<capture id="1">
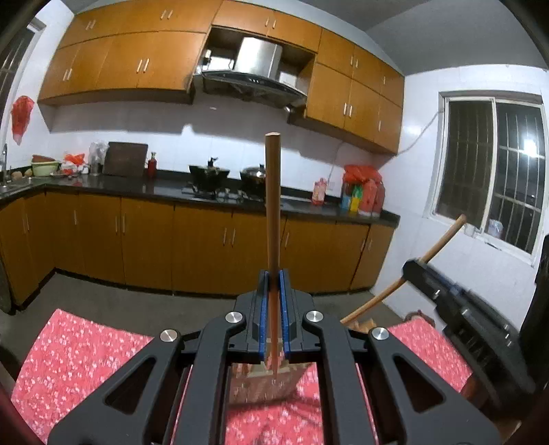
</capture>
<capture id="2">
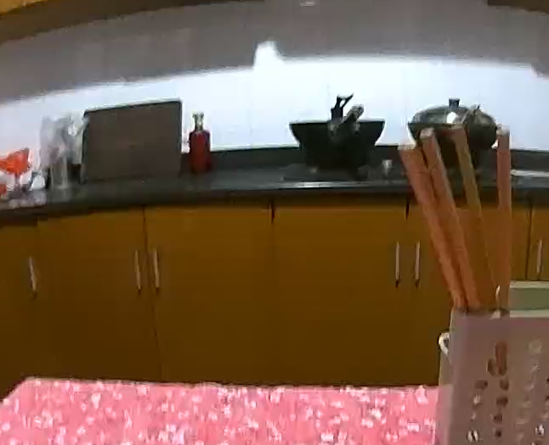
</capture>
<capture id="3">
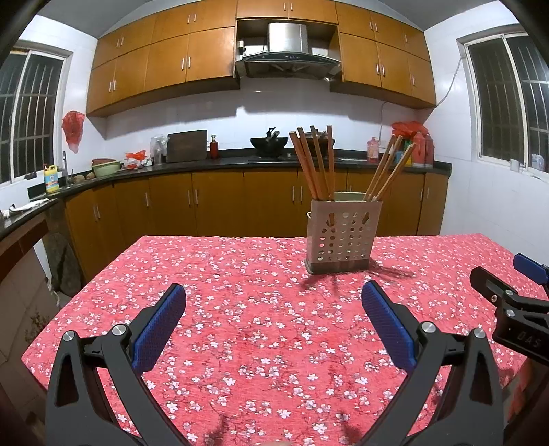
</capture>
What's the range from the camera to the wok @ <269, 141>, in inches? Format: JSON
{"answer_in": 60.3}

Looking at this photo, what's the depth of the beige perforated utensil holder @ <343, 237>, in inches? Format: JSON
{"answer_in": 14.5}

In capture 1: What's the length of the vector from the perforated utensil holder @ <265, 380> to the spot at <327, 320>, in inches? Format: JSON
{"answer_in": 10.5}

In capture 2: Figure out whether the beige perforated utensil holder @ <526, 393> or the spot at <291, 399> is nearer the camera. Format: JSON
{"answer": "beige perforated utensil holder @ <526, 393>"}

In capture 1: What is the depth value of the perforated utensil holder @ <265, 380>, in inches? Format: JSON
{"answer_in": 9.8}

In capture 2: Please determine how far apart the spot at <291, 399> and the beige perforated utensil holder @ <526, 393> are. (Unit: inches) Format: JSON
{"answer_in": 9.6}

